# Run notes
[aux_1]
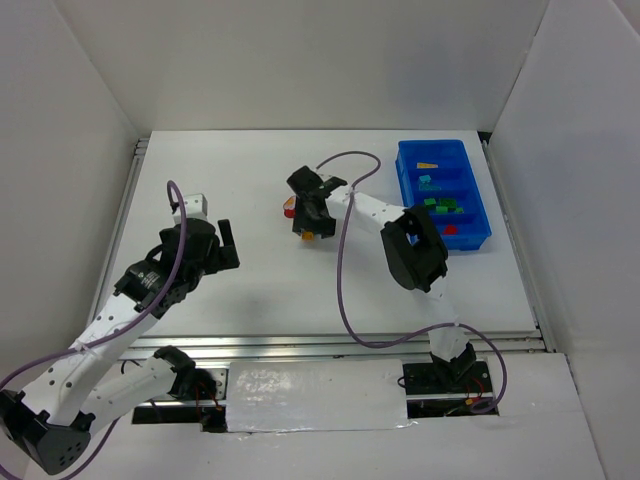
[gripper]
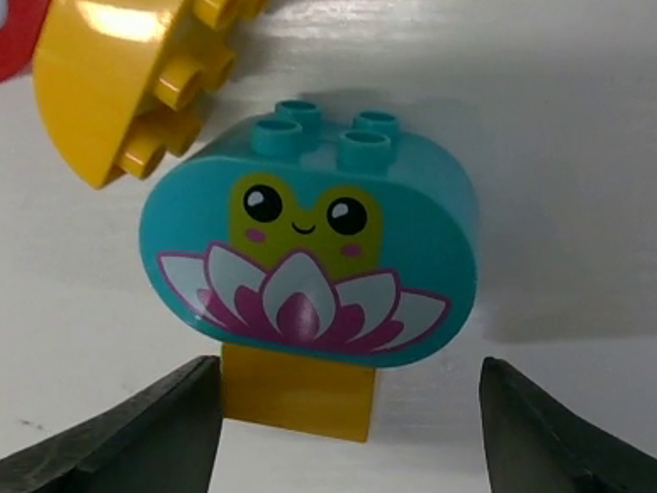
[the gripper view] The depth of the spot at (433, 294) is 106 millimetres.
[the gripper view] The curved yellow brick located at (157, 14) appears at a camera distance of 108 millimetres.
